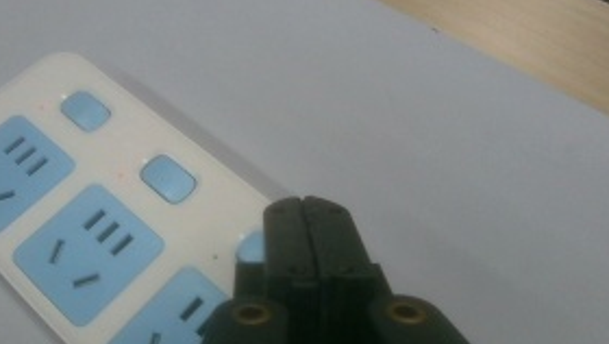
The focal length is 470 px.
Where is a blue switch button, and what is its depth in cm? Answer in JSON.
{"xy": [166, 177], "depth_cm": 15.1}
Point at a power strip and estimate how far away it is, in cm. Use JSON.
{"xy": [109, 216], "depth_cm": 14.5}
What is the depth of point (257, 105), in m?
0.198
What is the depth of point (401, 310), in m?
0.074
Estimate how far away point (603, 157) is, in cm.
18.7
